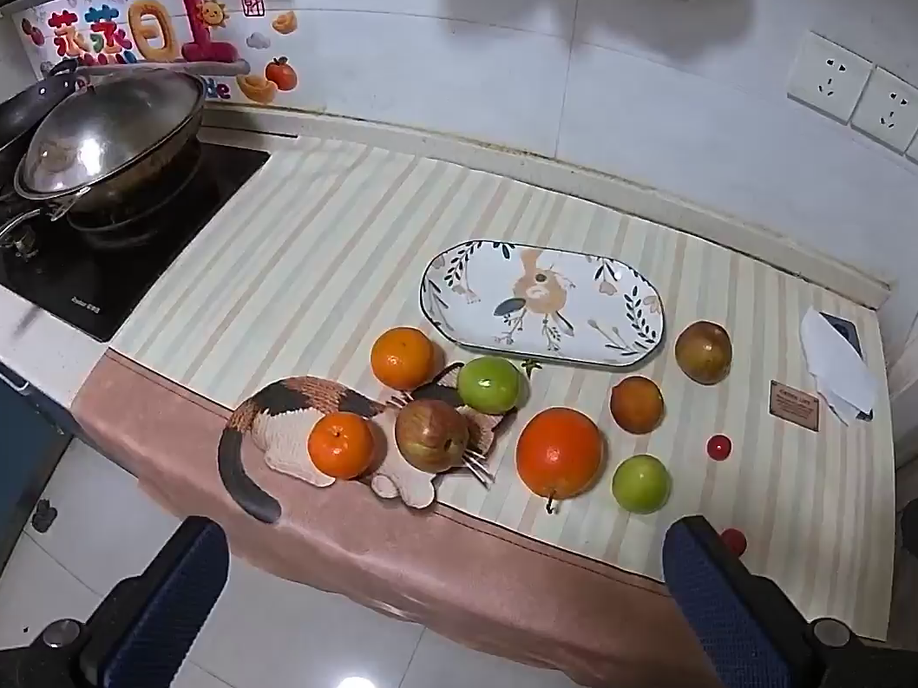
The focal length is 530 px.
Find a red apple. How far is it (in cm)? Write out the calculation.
Pixel: (433, 435)
Endpoints: (394, 436), (469, 436)
Size in the image = 469 - 394 = 75 px
True size ≈ 6.8 cm
Distance = focal length * true size / size in the image = 530 * 6.8 / 75 = 48.1 cm
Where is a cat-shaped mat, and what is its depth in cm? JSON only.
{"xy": [301, 422], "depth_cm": 52.5}
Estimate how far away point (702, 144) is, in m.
0.57
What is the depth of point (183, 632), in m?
0.09
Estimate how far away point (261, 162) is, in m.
0.77
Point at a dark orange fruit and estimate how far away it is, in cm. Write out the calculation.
Pixel: (637, 402)
Endpoints: (625, 378), (648, 433)
Size in the image = sqrt((648 - 625)^2 + (433 - 378)^2) = 60 px
True size ≈ 5.8 cm
Distance = focal length * true size / size in the image = 530 * 5.8 / 60 = 51.2 cm
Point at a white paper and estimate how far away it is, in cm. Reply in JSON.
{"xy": [836, 366], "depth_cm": 52.4}
